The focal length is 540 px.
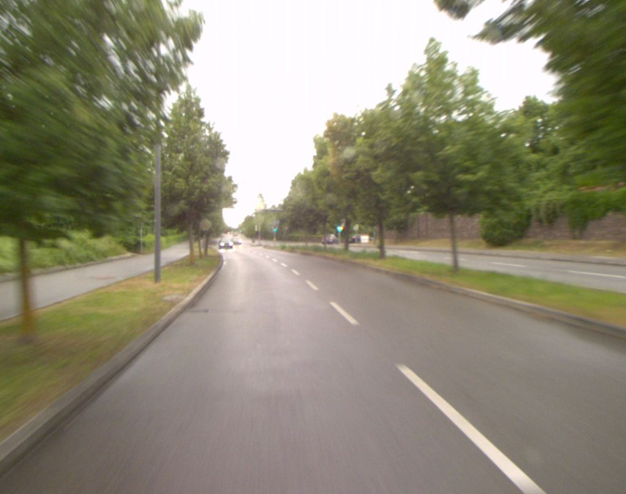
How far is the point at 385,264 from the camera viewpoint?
2294cm

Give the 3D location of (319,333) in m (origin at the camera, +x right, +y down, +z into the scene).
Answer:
(0.06, 1.45, 9.10)

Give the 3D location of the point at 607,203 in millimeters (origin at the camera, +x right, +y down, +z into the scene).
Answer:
(16819, -2521, 32364)

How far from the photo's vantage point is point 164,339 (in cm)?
870

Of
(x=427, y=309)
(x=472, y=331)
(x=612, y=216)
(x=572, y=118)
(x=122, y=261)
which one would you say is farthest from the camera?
(x=612, y=216)

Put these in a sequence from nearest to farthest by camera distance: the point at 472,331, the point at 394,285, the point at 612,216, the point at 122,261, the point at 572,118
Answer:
the point at 572,118
the point at 472,331
the point at 394,285
the point at 122,261
the point at 612,216

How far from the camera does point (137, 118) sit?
23.5ft

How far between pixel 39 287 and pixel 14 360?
1003 centimetres

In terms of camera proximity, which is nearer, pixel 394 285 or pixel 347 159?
pixel 394 285

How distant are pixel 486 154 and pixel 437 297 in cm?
491

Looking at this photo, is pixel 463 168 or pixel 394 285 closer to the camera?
pixel 463 168

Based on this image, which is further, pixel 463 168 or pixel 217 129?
pixel 217 129

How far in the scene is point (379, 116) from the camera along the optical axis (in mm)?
16706

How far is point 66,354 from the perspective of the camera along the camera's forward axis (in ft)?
22.9

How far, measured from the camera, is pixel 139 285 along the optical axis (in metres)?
16.2

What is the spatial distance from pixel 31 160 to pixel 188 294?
9051mm

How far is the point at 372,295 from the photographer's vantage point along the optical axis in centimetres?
1387

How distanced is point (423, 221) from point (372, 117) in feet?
147

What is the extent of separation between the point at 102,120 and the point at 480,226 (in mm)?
39510

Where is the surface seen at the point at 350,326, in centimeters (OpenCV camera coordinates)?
(62, 140, 967)

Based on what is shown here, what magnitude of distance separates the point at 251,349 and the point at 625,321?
5.91 meters

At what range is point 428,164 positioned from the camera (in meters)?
16.8

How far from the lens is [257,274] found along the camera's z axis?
22.4m
